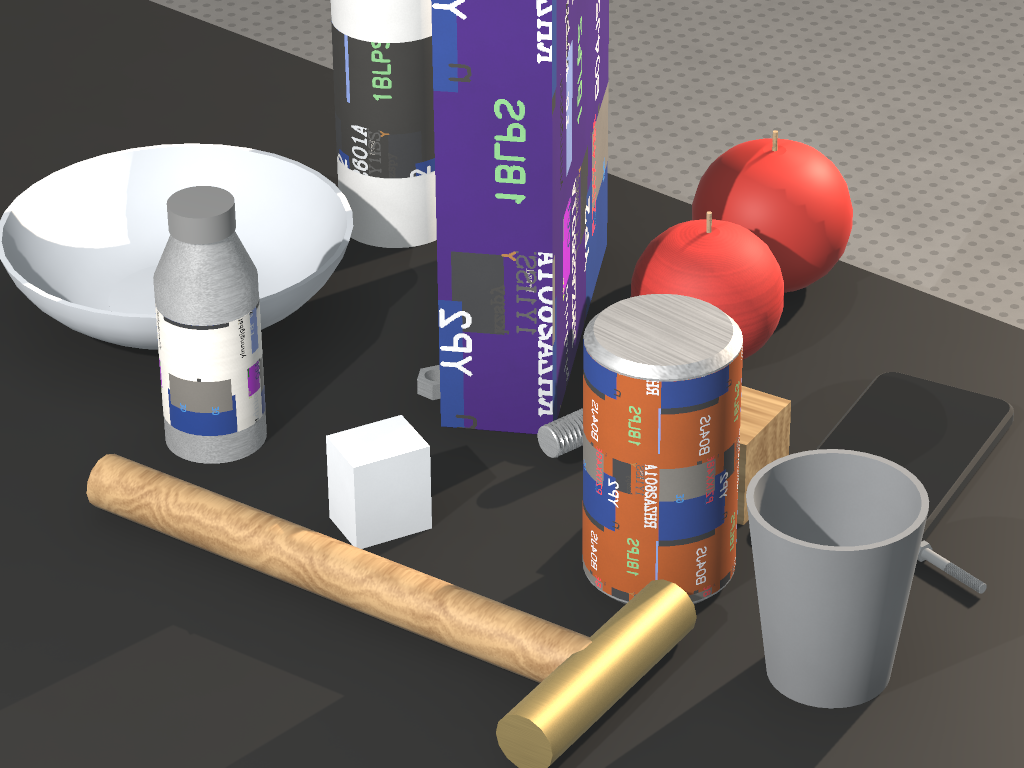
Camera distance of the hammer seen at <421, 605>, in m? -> 1.37
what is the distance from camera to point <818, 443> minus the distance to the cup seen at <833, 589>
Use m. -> 0.21
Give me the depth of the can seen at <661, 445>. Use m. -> 1.35
